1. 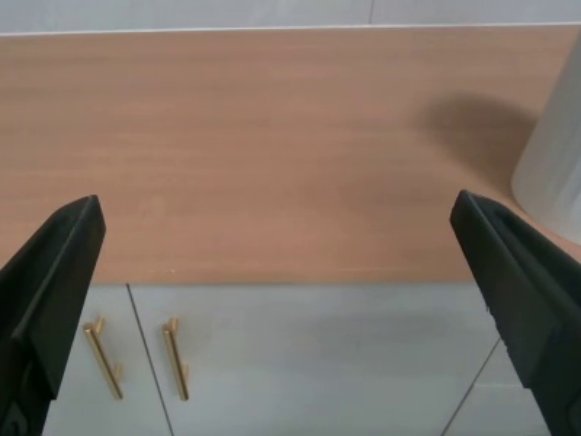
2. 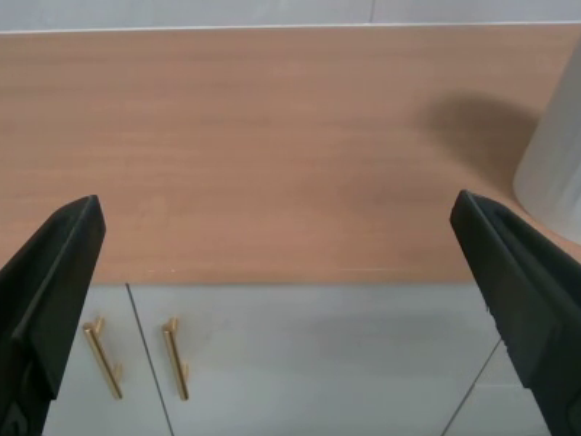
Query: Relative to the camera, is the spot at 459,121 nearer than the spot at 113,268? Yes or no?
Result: no
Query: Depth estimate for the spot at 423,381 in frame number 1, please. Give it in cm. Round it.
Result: 58
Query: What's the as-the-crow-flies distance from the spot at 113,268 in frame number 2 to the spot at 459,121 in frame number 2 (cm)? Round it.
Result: 46
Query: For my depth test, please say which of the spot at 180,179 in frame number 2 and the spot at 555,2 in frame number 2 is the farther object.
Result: spot at 555,2 in frame number 2
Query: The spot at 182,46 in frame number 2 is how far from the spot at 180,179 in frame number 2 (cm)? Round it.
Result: 37
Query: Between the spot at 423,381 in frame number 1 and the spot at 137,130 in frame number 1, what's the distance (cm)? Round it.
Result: 47
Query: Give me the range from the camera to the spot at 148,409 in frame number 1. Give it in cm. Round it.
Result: 60
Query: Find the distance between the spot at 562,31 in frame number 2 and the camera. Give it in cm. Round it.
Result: 87
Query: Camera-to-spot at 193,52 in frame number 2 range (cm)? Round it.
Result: 75
